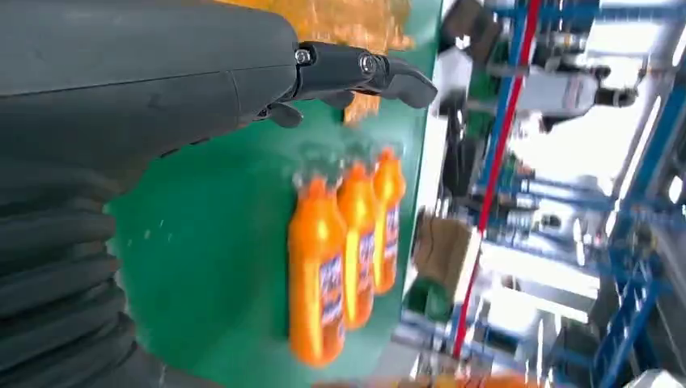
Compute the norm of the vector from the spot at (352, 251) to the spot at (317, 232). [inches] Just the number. 4.7
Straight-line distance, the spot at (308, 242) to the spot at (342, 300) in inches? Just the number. 6.0
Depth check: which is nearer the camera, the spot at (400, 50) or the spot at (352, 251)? spot at (352, 251)
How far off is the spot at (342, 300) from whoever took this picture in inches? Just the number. 21.3
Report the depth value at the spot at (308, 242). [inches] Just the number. 17.3
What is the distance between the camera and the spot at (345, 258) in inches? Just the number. 21.4
